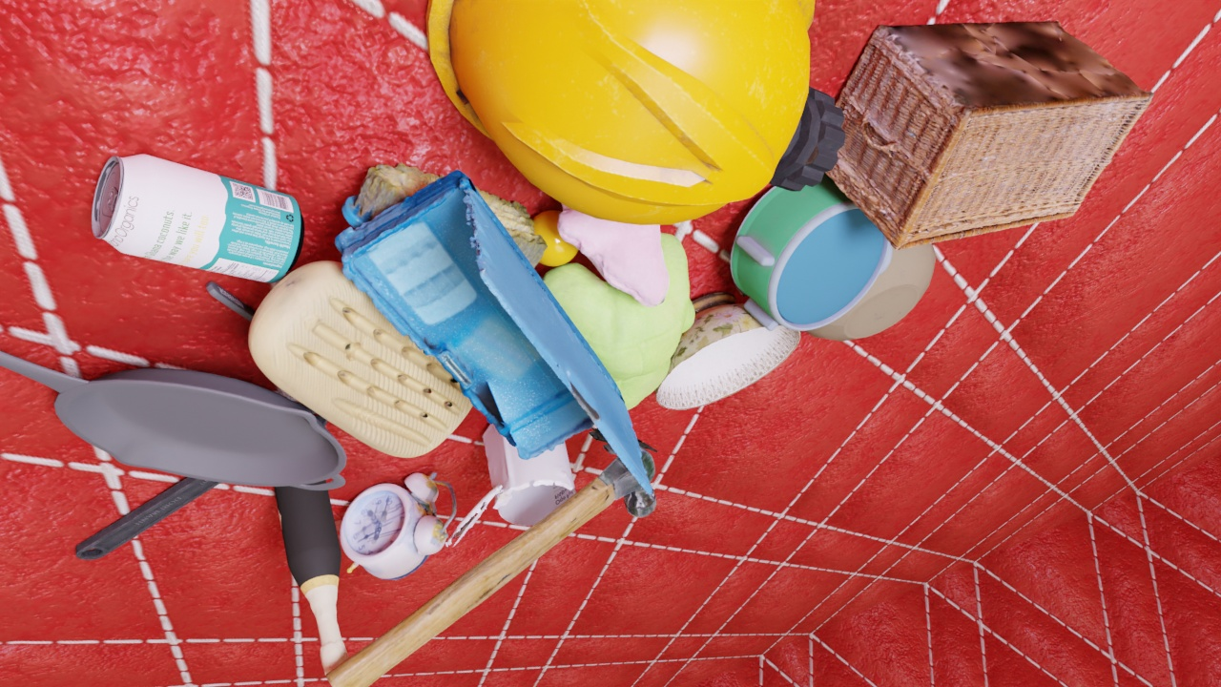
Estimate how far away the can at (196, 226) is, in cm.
49.6
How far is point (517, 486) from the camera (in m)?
0.764
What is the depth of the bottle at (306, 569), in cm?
76.4
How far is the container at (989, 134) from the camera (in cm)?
64.3
